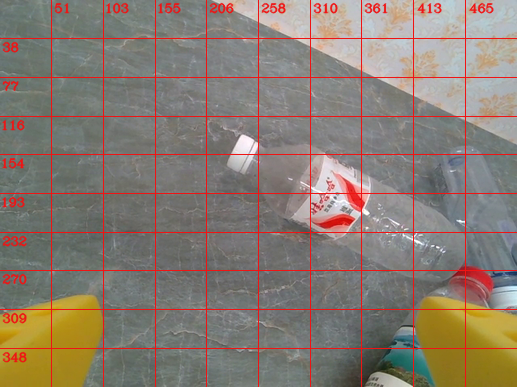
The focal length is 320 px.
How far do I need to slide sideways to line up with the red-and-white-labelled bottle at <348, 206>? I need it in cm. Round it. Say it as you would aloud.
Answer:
right by seven centimetres
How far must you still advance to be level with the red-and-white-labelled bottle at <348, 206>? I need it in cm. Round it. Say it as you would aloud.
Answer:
sixteen centimetres
